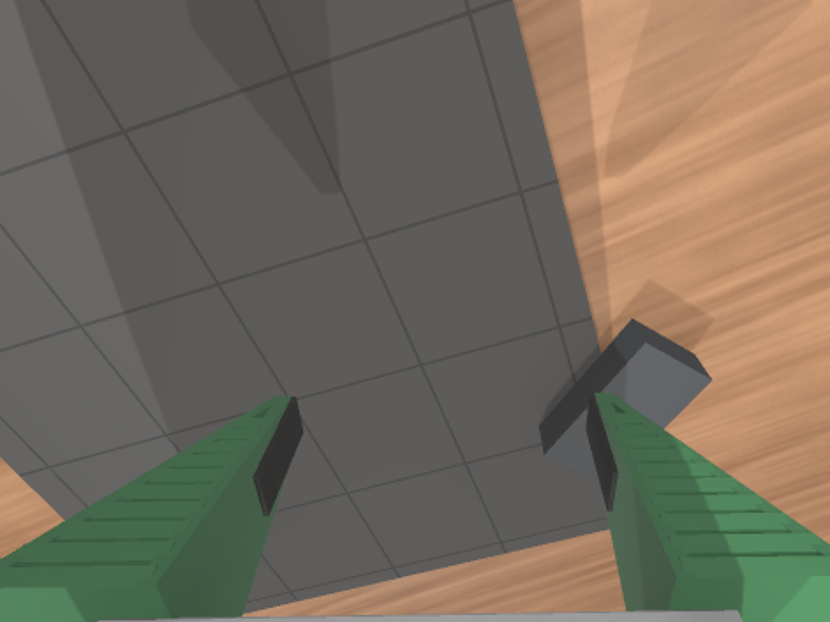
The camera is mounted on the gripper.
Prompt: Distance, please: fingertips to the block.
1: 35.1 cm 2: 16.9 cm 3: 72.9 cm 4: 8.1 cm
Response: 4

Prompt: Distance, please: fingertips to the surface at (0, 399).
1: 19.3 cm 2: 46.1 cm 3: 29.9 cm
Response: 1

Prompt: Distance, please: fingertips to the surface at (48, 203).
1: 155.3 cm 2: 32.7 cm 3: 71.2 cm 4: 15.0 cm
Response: 4

